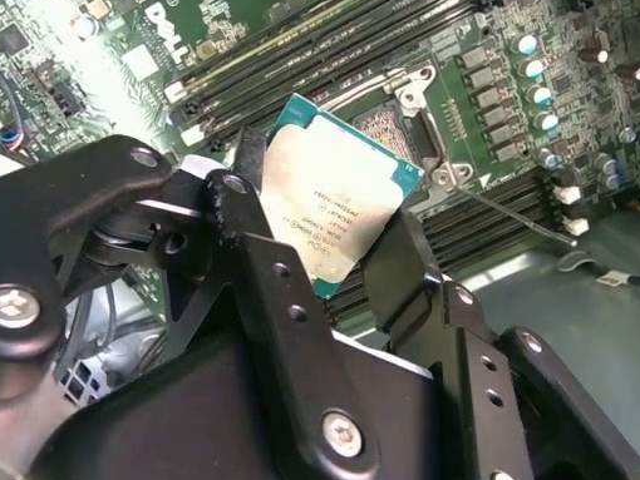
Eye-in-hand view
Compute the depth of the spot at 309,296 in camera coordinates.

Depth: 8.4 cm.

Can you tell if the cpu at 336,204 is closer to the camera than the spot at 592,209? (yes/no)

Yes

How far back from the lens is the spot at 443,218?

That's 27.4 cm.

What depth does the camera see the spot at 290,93 at?

About 23.5 cm from the camera.

Is the spot at 526,92 out past 10 cm from the camera? (yes/no)

Yes

The cpu at 336,204 from the spot at 443,218, distance?

Roughly 14.2 cm.

